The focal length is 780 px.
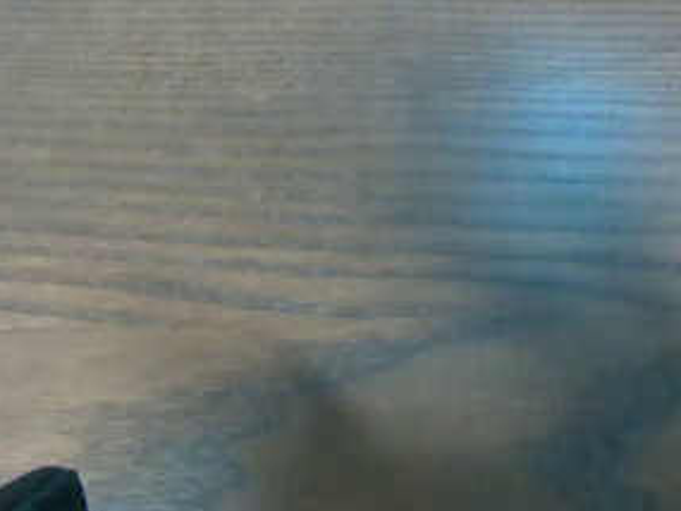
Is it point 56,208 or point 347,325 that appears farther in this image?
point 56,208

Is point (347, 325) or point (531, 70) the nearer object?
point (347, 325)

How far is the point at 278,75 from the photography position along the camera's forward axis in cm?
22.3

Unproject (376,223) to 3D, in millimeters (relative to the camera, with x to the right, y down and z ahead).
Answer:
(10, -8, 200)

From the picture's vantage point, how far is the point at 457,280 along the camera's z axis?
191 mm

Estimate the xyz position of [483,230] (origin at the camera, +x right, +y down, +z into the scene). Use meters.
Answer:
(0.037, -0.006, 0.195)

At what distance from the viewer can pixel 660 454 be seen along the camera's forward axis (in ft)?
0.550

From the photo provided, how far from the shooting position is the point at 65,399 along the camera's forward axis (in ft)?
0.628

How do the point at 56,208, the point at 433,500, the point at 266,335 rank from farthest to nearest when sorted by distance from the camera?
the point at 56,208 > the point at 266,335 > the point at 433,500

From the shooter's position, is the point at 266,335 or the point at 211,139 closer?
the point at 266,335

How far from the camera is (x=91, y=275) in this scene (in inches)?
8.03

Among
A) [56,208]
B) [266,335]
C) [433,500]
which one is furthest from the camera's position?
[56,208]

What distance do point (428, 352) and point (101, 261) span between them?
0.086 m

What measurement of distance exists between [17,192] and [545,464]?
15.3cm

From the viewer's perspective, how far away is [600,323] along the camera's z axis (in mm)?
182

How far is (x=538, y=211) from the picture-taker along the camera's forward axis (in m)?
0.196

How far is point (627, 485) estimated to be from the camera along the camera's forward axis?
166 mm

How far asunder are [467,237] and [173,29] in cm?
10.9

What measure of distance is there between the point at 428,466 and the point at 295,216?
0.237ft

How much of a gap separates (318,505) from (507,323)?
0.060 m

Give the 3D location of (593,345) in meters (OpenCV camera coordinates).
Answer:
(0.061, 0.021, 0.180)

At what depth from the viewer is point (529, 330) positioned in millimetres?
183
